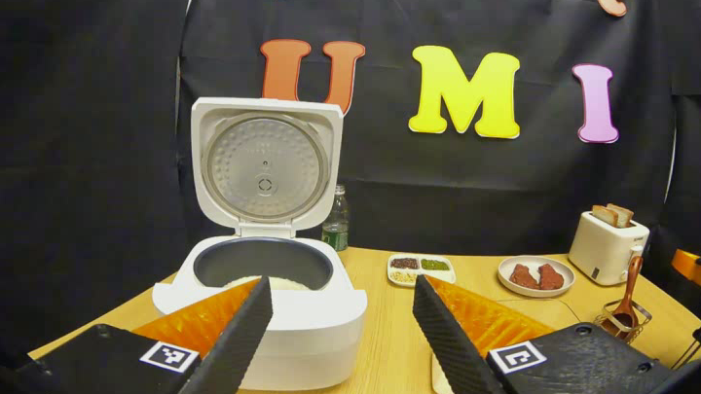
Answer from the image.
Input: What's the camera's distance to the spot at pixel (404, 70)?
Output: 76.9 centimeters or so.
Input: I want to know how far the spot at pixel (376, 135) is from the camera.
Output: I'd say 82.6 centimeters.
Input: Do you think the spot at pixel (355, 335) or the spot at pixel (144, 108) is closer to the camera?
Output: The spot at pixel (355, 335) is closer to the camera.
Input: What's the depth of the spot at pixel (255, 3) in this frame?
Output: 74.5 centimeters, roughly.
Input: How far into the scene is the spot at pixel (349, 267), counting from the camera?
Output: Depth: 70.9 centimeters.
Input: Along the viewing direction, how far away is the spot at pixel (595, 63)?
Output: That's 65.2 centimeters.
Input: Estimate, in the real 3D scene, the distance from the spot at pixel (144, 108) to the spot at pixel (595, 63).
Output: Straight line: 135.0 centimeters.
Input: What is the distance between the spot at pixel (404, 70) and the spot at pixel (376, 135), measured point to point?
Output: About 22.1 centimeters apart.
